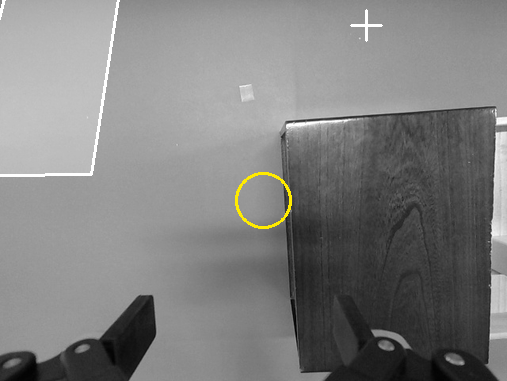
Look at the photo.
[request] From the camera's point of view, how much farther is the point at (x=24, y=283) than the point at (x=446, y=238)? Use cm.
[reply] 25.2 cm
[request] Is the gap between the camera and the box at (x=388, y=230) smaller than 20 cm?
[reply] no
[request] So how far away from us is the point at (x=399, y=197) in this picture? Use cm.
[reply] 38.7 cm
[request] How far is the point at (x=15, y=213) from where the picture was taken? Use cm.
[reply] 62.4 cm
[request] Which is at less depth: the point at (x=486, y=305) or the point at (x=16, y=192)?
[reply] the point at (x=486, y=305)
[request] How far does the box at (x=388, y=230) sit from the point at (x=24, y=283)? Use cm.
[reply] 72.0 cm
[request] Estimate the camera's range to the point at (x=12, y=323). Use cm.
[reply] 65.8 cm
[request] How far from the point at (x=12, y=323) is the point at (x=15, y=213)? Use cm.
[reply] 24.4 cm
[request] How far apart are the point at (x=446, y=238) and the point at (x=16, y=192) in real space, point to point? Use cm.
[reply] 77.0 cm
